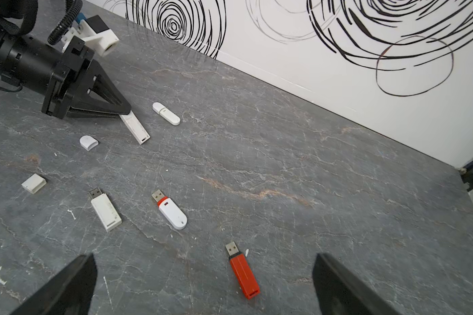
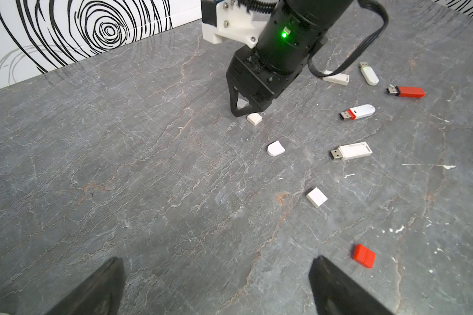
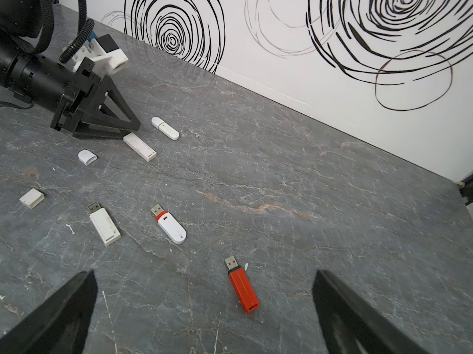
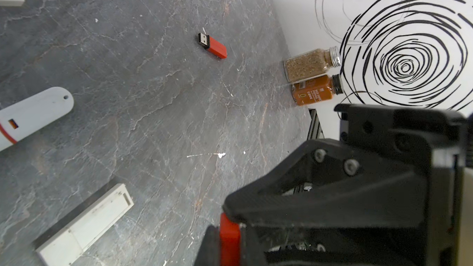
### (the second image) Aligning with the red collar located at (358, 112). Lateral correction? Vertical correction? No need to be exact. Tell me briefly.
0.22 meters to the right and 0.00 meters up.

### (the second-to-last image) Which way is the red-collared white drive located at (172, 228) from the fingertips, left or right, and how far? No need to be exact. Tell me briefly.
Roughly 0.04 meters to the left.

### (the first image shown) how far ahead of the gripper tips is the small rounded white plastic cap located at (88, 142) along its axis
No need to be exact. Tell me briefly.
0.22 meters more.

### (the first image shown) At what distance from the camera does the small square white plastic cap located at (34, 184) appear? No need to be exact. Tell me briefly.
Depth: 0.27 meters.

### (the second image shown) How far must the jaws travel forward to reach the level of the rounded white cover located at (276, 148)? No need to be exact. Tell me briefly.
Around 0.19 meters forward.

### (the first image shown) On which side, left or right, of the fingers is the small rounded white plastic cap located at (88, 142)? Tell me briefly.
Pretty sure it's left.

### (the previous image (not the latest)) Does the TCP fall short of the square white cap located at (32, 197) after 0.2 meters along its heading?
No

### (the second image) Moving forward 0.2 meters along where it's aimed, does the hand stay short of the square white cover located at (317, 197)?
No

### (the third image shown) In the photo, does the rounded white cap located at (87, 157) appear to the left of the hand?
Yes

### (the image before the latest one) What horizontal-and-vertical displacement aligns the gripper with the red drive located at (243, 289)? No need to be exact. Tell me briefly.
Move the gripper 0.04 meters to the right and 0.14 meters down.

